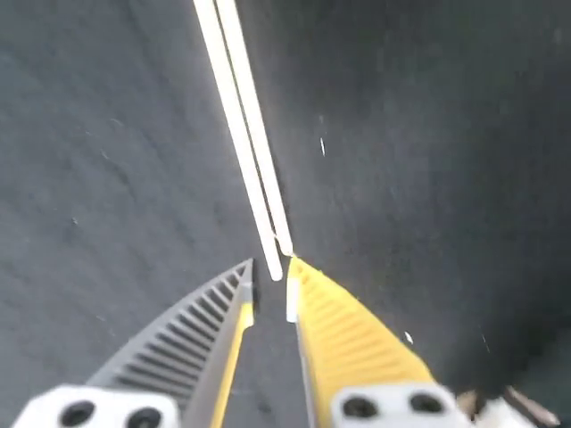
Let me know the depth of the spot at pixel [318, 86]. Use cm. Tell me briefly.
16.1 cm or so.
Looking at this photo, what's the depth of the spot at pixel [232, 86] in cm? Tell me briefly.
Maybe 15.6 cm.
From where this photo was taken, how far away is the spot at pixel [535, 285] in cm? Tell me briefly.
About 22.0 cm from the camera.
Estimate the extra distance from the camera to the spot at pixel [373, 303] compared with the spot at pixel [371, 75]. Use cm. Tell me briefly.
5.6 cm behind.
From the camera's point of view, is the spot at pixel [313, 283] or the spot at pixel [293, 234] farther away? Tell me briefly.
The spot at pixel [293, 234], by depth.
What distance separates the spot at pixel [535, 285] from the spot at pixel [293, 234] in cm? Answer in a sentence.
The distance is about 13.8 cm.
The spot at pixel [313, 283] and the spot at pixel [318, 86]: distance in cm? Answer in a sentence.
I'd say 8.3 cm.
